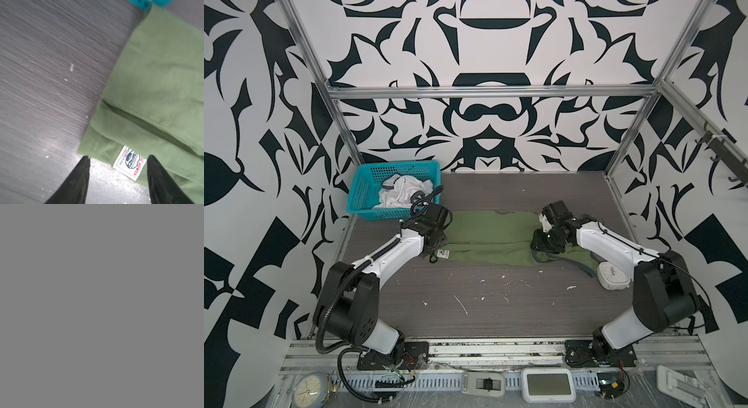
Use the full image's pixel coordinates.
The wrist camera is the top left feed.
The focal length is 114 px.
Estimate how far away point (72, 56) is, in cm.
15.7
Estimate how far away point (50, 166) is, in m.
0.157
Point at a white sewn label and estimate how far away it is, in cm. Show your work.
Location: (129, 162)
Endpoints: (118, 156), (141, 170)
Size in pixels = sqrt((141 - 118)^2 + (170 - 156)^2) = 27 px
True size: about 4.0 cm
Depth = focal length * true size / size in pixels = 114 * 4.0 / 27 = 16.9 cm
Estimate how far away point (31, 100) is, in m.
0.152
